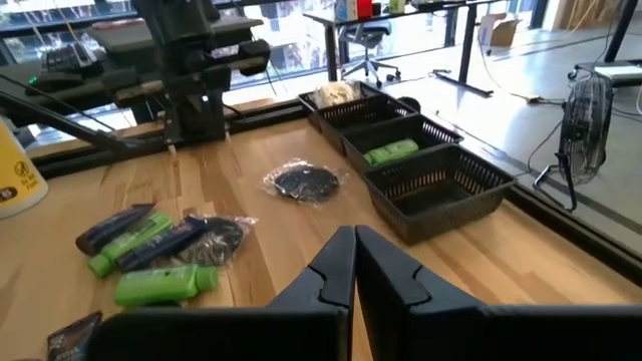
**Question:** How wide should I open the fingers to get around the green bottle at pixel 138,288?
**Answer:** 3 cm

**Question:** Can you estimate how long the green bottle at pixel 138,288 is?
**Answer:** 10 cm

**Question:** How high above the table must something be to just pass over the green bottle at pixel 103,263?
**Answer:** 3 cm

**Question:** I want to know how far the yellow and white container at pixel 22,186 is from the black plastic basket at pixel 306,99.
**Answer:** 50 cm

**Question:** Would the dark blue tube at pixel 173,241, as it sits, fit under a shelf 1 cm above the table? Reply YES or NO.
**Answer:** NO

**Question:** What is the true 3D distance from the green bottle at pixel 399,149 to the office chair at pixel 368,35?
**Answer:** 307 cm

